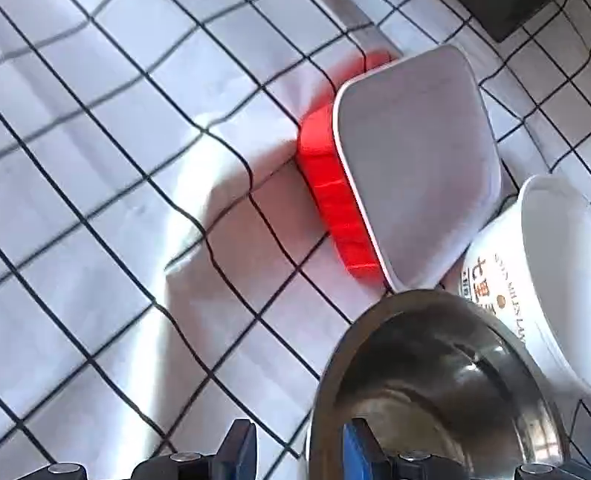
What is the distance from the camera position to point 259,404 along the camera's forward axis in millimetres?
237

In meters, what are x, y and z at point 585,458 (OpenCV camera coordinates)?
(0.223, 0.161, 0.360)

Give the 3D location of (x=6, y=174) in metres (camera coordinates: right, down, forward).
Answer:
(-0.126, -0.031, 0.219)

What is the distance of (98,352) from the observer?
8.21 inches

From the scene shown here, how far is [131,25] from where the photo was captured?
0.907 feet

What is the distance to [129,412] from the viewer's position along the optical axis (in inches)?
7.96

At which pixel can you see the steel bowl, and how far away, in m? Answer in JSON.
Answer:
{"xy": [435, 403], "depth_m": 0.278}

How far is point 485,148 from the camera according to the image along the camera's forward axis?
0.38 metres

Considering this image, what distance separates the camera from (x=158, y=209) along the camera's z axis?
0.25 meters

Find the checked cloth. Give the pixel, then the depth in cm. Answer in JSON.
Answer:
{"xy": [0, 143], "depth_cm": 22.4}

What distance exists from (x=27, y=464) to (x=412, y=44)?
1.313 feet

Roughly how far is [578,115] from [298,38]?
0.894 ft

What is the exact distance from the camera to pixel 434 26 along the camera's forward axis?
1.425ft

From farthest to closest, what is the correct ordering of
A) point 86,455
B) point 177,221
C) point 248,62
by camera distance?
point 248,62 → point 177,221 → point 86,455

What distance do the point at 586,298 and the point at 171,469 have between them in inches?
13.50

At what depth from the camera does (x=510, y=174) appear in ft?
1.41

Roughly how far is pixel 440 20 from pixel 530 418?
32.9cm

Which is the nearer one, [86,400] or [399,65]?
[86,400]
